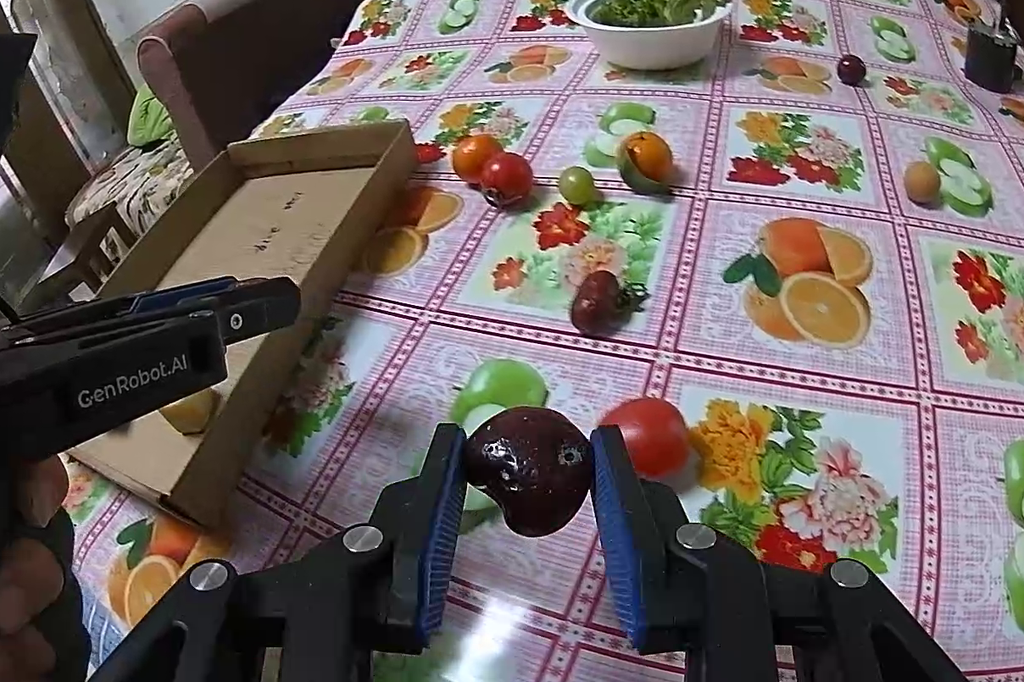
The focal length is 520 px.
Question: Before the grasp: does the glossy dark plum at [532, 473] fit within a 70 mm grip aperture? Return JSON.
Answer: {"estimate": true}

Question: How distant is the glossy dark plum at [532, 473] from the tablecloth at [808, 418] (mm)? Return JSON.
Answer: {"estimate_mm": 137}

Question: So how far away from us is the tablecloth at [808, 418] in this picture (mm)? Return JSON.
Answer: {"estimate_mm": 185}

